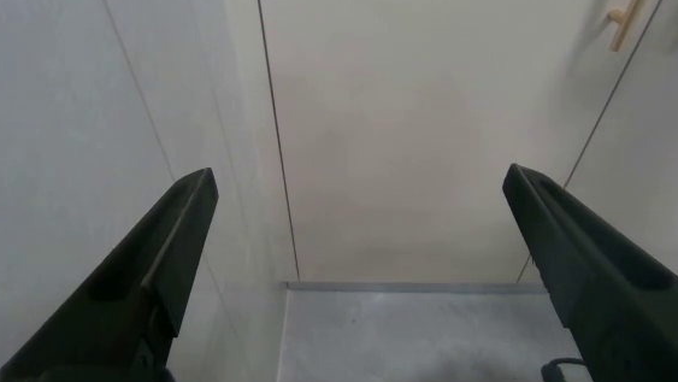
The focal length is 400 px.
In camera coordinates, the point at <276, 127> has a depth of 47.2 cm.
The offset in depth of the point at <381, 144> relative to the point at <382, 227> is -10.7 cm.
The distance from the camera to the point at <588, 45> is 40.4 cm.
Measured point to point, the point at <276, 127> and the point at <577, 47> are 33.4 cm apart.
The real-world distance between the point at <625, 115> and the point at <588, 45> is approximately 11.5 cm.
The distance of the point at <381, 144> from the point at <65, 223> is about 37.0 cm.
